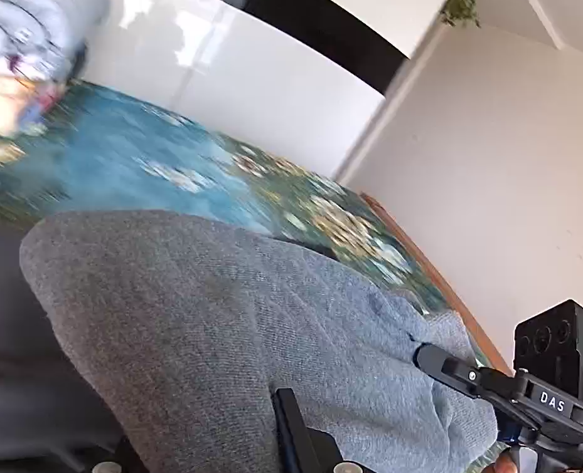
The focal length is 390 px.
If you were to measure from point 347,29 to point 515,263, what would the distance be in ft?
5.78

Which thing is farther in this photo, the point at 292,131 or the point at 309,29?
the point at 292,131

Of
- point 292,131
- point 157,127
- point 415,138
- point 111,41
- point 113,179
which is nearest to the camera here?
point 113,179

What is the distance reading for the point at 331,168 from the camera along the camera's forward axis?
2.25m

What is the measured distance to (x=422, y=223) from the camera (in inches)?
119.66

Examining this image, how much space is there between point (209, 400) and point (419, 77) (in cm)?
391.9

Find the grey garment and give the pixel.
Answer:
[191,332]

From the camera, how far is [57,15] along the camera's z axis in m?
0.55

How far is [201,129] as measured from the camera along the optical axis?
1472 mm

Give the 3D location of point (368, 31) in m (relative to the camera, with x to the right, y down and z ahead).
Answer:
(0.448, -1.105, 1.845)

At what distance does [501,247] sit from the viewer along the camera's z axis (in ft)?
7.92

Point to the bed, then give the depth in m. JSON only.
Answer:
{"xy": [115, 156], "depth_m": 0.902}

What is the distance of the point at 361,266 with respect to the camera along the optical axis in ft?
3.92

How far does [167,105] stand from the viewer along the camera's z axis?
1.71m

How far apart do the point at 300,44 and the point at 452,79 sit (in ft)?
6.51

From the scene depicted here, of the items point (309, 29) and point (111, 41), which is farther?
point (309, 29)

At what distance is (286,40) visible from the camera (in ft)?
5.71

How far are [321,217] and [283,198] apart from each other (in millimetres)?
154

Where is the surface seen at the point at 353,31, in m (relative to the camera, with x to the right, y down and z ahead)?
(0.362, -1.085, 1.821)
